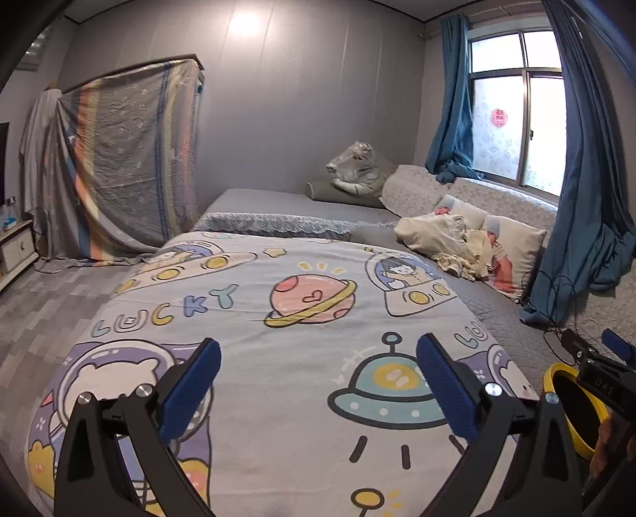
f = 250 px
Tell me the distance from the viewpoint to the plush white tiger at (355, 171). Tell me briefly.
Answer:
Somewhere near 2.15 m.
Which has more distance from the camera: the striped sheet at (127, 159) or the cartoon space-print quilt at (302, 318)? Tell me briefly.
Answer:
That would be the striped sheet.
The point at (154, 239): more than 1 m from the lens or not? Write 1 for yes and 0 for no.
Answer:
1
What distance is the point at (433, 240) from the camera at? Tell me briefly.
Answer:
Close to 1.07 m.
